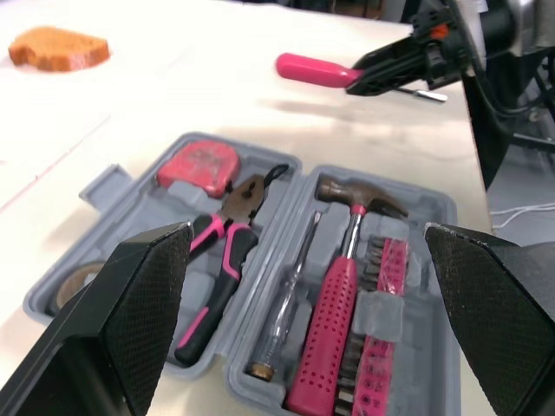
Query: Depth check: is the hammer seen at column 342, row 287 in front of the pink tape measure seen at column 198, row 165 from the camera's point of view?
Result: yes
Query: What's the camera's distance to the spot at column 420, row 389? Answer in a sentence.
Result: In this image, the depth of the spot at column 420, row 389 is roughly 18.2 centimetres.
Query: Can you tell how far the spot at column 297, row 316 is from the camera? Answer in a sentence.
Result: The depth of the spot at column 297, row 316 is 20.6 centimetres.
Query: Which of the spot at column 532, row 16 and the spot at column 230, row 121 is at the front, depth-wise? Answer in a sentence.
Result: Measured from the camera, the closer of the spot at column 532, row 16 and the spot at column 230, row 121 is the spot at column 532, row 16.
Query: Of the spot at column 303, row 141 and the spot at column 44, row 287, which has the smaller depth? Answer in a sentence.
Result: In the depth comparison of the spot at column 303, row 141 and the spot at column 44, row 287, the closer one is the spot at column 44, row 287.
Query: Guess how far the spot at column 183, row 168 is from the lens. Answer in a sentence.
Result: The z-distance from the camera to the spot at column 183, row 168 is 28.2 centimetres.
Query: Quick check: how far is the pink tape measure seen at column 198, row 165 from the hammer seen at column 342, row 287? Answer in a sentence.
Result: The vector from the pink tape measure seen at column 198, row 165 to the hammer seen at column 342, row 287 has a length of 15.5 centimetres.
